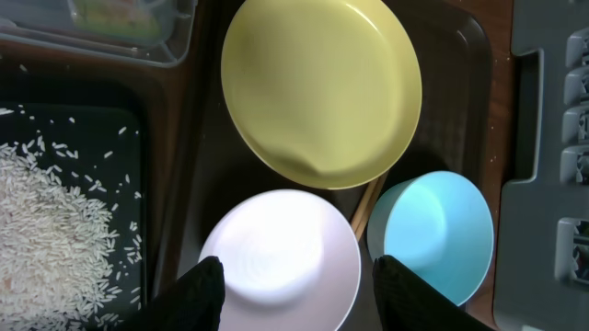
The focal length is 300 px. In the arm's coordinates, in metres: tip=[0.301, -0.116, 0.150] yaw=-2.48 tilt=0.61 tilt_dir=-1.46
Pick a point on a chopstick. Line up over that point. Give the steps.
Chopstick: at (369, 199)
Where the gripper would land: (235, 222)
Offset right in the picture: about 0.131 m
Offset up in the picture: about 0.013 m
Picture right, in the arm's axes = (cos(yaw), sin(yaw)) = (cos(-2.48), sin(-2.48)) = (-0.789, -0.614)
Picture up, in the arm's axes = (-sin(yaw), cos(yaw)) = (0.614, -0.789)
Move = offset right * picture right + offset up * picture up = 0.131 * (-0.789, -0.614) + 0.013 * (0.614, -0.789) = (-0.095, -0.091) m
Goal = tip + move = (0.301, -0.116) + (-0.095, -0.091) = (0.206, -0.207) m
Length of the move = sqrt((-0.095)^2 + (-0.091)^2) = 0.132 m
Lined up already (within 0.02 m)? 0.132 >= 0.02, so no
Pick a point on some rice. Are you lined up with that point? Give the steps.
Rice: at (56, 237)
Where the gripper would land: (235, 222)
Offset right in the picture: about -0.114 m
Offset up in the picture: about -0.011 m
Picture right, in the arm's axes = (cos(yaw), sin(yaw)) = (cos(-2.48), sin(-2.48)) = (-0.789, -0.614)
Picture up, in the arm's axes = (-sin(yaw), cos(yaw)) = (0.614, -0.789)
Move = offset right * picture right + offset up * picture up = -0.114 * (-0.789, -0.614) + (-0.011) * (0.614, -0.789) = (0.083, 0.079) m
Goal = tip + move = (0.301, -0.116) + (0.083, 0.079) = (0.384, -0.037) m
Length of the move = sqrt(0.083^2 + 0.079^2) = 0.115 m
Lined up (within 0.02 m)? 0.115 >= 0.02, so no
